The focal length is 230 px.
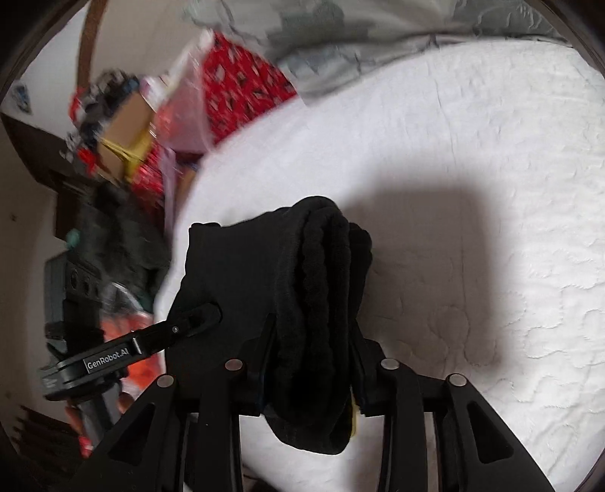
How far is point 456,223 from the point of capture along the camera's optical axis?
0.114 m

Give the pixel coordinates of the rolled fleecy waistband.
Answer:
(325, 288)

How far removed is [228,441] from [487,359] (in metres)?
0.119

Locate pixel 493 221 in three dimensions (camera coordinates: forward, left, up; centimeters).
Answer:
(9.9, -10.5, 2.1)

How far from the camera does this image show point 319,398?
0.090 m

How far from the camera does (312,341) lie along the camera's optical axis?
0.318 feet

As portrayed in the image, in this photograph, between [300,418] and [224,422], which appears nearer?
[224,422]

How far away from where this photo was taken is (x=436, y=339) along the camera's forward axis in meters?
0.105

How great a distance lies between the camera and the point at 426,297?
0.382 ft

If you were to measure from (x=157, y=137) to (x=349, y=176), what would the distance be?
0.729 meters

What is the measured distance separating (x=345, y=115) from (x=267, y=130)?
19.4cm

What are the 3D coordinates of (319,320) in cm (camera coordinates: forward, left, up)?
(9.9, -0.5, -2.7)

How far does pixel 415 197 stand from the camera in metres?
0.137

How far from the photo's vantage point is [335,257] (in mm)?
107

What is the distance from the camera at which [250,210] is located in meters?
0.281

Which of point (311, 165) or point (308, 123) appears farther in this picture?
point (308, 123)

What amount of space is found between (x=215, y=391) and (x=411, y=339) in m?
0.102
